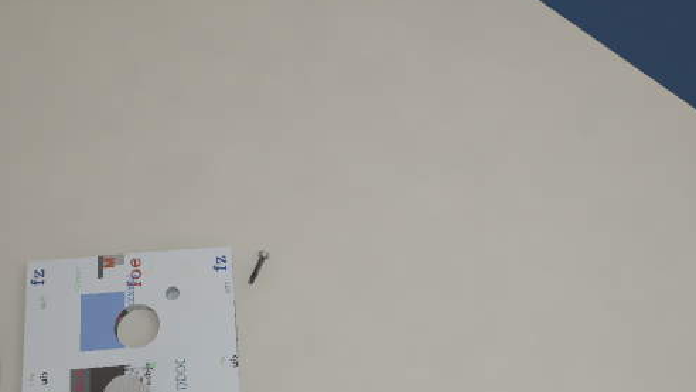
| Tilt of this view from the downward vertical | 26 degrees |
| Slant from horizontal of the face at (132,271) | 0 degrees |
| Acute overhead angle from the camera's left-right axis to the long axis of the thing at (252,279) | 68 degrees |
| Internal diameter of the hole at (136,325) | 3.6 centimeters |
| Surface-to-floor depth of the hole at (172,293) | 1.2 centimeters |
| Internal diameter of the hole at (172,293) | 1.2 centimeters |
